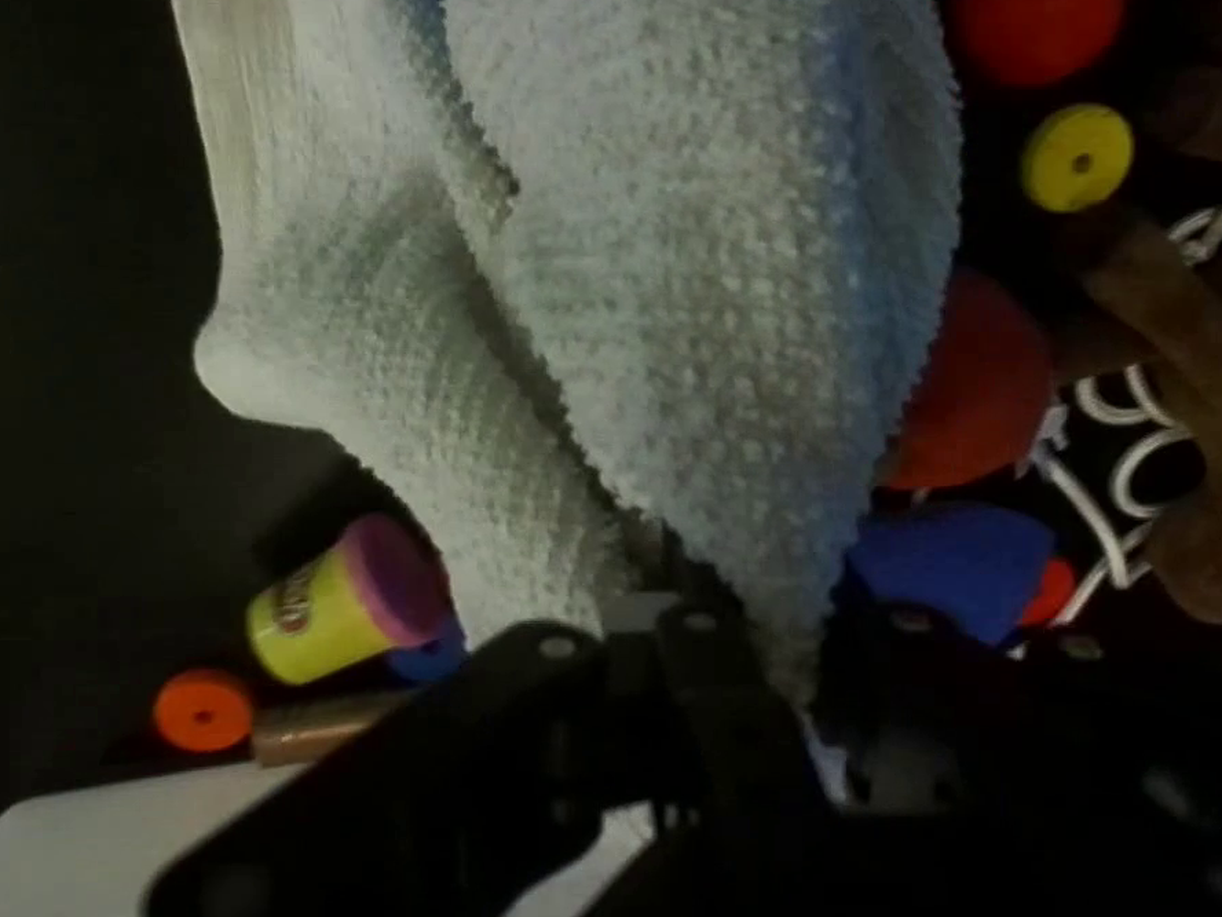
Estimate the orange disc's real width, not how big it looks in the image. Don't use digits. four centimetres
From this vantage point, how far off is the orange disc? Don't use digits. forty-one centimetres
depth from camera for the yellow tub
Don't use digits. thirty-five centimetres
